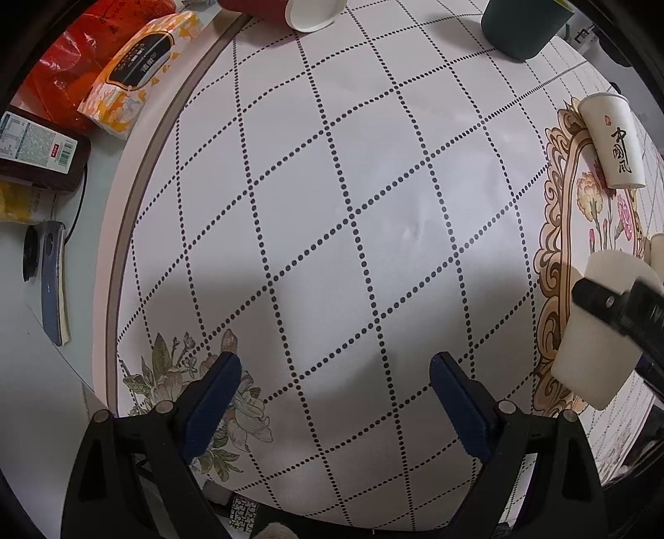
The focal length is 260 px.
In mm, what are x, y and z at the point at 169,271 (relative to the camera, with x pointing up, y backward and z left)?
(6, -163, 125)

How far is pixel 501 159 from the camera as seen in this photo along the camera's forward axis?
144 mm

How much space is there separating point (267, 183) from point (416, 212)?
0.10 m

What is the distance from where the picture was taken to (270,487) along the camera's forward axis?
164 millimetres

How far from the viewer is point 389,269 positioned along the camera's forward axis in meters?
0.15

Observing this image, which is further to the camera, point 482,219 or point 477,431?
point 482,219

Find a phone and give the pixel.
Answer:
[52,282]

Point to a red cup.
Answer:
(286, 10)

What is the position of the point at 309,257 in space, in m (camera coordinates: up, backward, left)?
(0.014, -0.156, 0.015)

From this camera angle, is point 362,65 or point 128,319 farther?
point 128,319

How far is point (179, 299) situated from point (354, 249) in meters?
0.13

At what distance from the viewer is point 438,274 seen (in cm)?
15.2

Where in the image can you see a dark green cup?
[523,25]

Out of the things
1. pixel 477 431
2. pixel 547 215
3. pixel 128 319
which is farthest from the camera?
pixel 128 319

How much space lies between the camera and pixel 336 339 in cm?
15.7

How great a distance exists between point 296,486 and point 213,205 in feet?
0.78

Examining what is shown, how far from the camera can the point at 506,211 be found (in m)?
0.15

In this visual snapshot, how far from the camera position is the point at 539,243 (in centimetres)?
14.4

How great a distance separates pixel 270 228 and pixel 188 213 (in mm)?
68

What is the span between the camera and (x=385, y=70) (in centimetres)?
14.7
